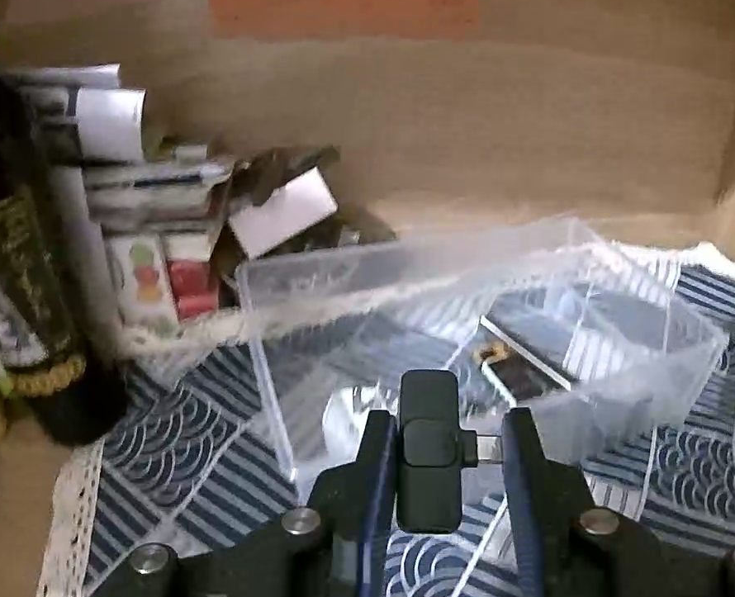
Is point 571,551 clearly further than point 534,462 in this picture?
No

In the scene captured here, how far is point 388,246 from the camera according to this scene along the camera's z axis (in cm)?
32.6

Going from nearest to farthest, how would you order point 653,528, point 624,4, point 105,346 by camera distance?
point 653,528 < point 105,346 < point 624,4

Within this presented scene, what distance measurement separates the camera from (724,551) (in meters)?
0.20

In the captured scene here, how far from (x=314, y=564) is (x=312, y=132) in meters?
0.36

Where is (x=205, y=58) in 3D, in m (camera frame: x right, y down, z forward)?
(-0.128, -0.178, 0.340)

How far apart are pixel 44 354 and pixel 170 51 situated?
0.767ft

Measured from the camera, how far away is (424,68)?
1.219 ft

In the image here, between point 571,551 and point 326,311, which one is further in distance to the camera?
point 326,311

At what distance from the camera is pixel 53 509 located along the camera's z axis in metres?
0.23

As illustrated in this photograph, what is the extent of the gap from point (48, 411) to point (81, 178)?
0.14 m

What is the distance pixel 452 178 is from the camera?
0.43 meters

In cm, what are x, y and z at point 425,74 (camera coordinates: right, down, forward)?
(4.2, -17.7, 37.4)

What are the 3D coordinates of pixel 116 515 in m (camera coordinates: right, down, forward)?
(-0.140, 0.115, 0.234)

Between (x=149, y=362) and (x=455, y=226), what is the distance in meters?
0.29

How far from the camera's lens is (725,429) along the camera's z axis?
0.28m

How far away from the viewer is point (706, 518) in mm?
222

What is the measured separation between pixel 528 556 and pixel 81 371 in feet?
0.89

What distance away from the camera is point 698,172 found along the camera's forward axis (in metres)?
0.45

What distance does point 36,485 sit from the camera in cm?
25.0

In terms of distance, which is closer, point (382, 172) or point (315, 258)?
point (315, 258)

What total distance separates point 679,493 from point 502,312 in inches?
7.75

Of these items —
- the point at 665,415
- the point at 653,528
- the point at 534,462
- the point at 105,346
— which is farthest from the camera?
the point at 105,346
